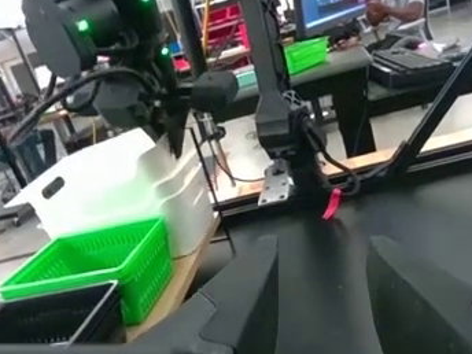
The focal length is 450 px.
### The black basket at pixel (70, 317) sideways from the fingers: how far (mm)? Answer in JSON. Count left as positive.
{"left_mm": 204}

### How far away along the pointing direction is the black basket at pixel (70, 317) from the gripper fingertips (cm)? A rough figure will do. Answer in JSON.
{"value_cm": 23}

